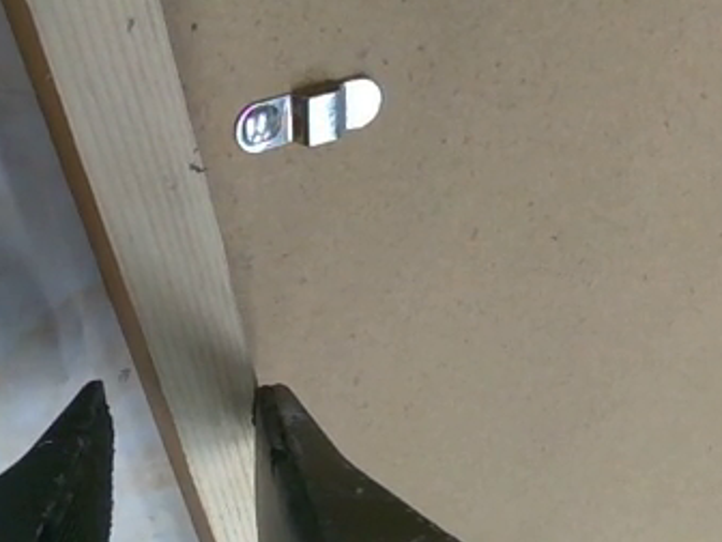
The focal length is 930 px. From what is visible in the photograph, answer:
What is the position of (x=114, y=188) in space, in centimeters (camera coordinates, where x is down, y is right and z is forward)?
(-1.2, -3.5, 12.8)

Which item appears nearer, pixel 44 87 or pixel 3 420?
pixel 44 87

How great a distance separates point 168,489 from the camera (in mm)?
178

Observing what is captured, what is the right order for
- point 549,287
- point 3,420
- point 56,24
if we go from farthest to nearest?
point 549,287
point 3,420
point 56,24

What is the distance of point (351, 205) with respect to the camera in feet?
0.52

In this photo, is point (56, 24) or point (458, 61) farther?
point (458, 61)

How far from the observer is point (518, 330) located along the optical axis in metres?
0.20

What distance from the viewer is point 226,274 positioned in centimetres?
14.9

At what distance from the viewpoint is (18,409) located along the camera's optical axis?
0.15m

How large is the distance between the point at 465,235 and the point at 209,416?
0.191 feet

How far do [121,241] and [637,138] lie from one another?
0.11 meters

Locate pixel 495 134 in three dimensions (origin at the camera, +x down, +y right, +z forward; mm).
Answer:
(-24, 22, 170)

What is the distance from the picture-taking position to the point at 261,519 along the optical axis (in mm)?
138

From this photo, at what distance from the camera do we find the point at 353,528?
9.0 cm

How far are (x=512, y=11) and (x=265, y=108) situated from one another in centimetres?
4.6

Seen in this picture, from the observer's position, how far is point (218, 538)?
0.18 m

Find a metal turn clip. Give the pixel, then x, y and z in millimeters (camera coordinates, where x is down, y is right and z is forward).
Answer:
[306, 115], at (-24, -9, 144)

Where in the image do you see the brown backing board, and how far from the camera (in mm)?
(591,201), 194 mm

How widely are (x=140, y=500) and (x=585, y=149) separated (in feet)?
0.35
